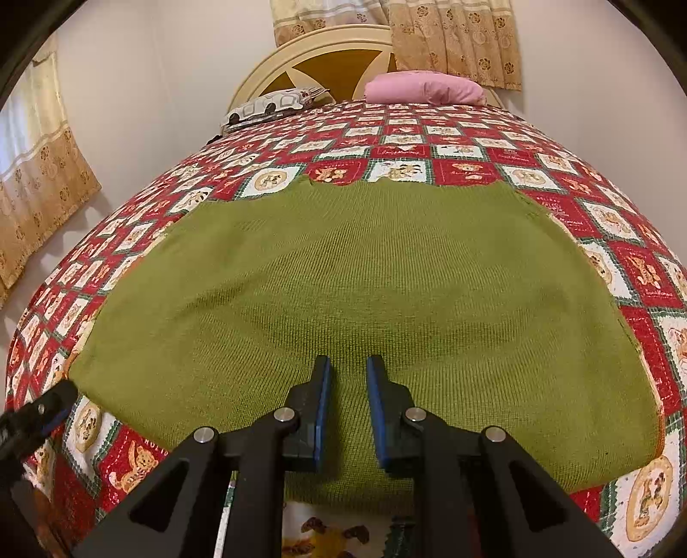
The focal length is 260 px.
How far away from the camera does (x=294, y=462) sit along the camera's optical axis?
0.062 m

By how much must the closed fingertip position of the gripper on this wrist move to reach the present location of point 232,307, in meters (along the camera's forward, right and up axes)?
(0.017, -0.068, 0.030)

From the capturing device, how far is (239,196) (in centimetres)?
34.6

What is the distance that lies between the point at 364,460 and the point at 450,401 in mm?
42

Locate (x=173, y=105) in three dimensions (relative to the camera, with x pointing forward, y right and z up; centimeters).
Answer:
(136.9, -139.9, 154.3)

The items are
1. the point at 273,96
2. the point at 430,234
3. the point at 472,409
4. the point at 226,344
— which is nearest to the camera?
the point at 472,409

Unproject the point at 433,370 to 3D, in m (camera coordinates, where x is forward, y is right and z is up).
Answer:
(0.108, 0.038, -0.033)

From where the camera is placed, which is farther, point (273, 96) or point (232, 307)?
point (273, 96)

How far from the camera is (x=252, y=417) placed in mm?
104

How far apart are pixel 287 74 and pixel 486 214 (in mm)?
1770

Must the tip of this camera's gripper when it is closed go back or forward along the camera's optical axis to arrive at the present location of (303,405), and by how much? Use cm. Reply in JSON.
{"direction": "back", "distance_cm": 4.7}

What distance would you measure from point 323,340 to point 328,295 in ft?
0.083

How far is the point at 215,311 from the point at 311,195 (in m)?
0.159

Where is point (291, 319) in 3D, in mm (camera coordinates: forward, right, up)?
(135, -28, -13)

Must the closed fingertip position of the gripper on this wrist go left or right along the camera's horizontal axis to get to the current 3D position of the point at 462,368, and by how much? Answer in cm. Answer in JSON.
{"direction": "right", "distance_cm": 5.0}

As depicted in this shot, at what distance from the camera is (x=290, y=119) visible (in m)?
0.969

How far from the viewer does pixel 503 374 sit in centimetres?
9.7

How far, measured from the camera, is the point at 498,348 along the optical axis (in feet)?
0.349

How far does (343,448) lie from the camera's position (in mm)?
92

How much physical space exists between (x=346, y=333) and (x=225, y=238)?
150 millimetres

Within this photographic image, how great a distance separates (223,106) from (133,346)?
204.2cm

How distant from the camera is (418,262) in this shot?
15.1 cm

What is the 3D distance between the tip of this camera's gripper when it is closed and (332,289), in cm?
4.2

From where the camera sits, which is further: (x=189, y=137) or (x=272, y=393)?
(x=189, y=137)

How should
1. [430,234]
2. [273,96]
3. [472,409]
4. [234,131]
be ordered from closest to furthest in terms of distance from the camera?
1. [472,409]
2. [430,234]
3. [273,96]
4. [234,131]

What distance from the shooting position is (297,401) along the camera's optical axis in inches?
3.35

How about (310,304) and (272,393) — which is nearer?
(272,393)
